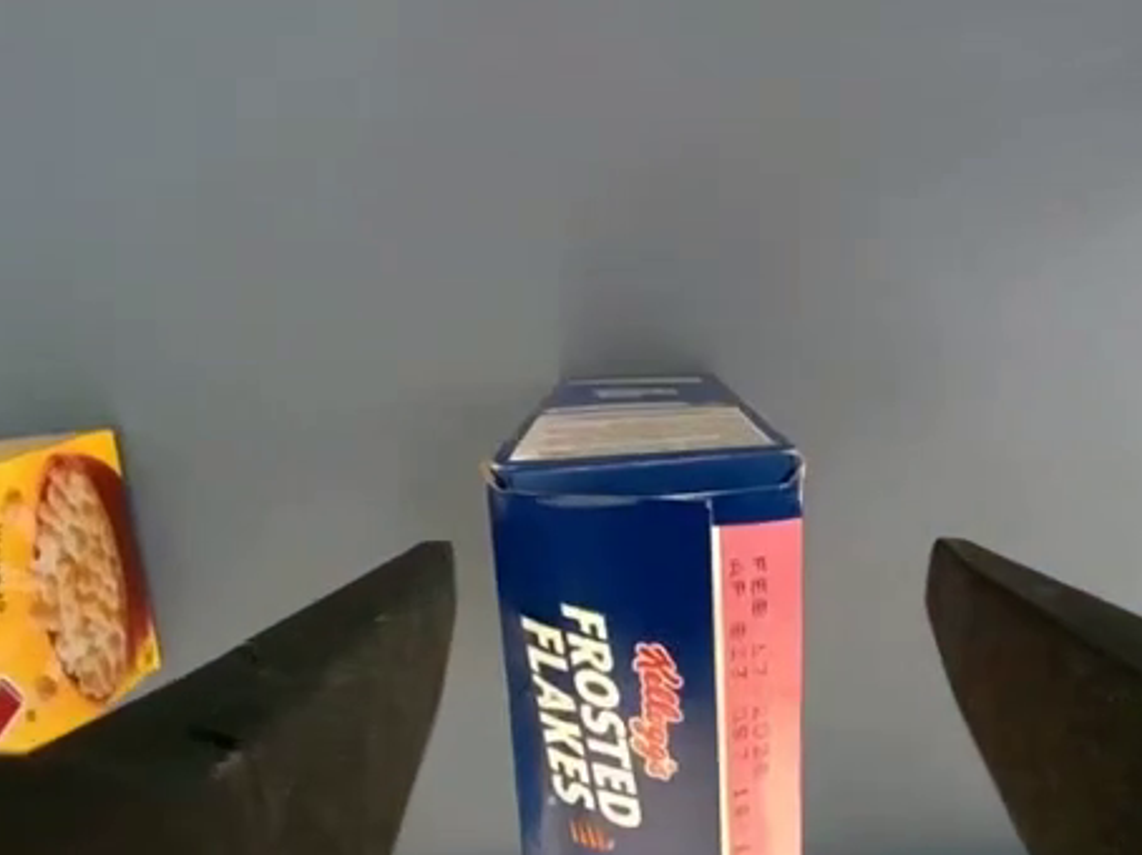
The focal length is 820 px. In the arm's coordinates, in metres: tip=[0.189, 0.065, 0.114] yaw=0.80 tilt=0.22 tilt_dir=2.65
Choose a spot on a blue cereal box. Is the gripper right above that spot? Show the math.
Blue cereal box: at (647, 639)
Going straight down, the gripper lands at: (713, 580)
Gap right in the picture ≈ -0.009 m
Gap up in the picture ≈ -0.007 m
Picture right, in the arm's axes = (cos(yaw), sin(yaw)) = (cos(0.80), sin(0.80)) = (0.697, 0.717)
Picture up, in the arm's axes = (-sin(yaw), cos(yaw)) = (-0.717, 0.697)
Move = gap right × picture right + gap up × picture up = -0.009 × (0.697, 0.717) + (-0.007) × (-0.717, 0.697) = (-0.001, -0.011) m
Target = tip + move = (0.189, 0.065) + (-0.001, -0.011) = (0.188, 0.054) m
Distance to move = √((-0.001)² + (-0.011)²) = 0.011 m
Lined up (within 0.02 m)? 0.011 < 0.02, so yes
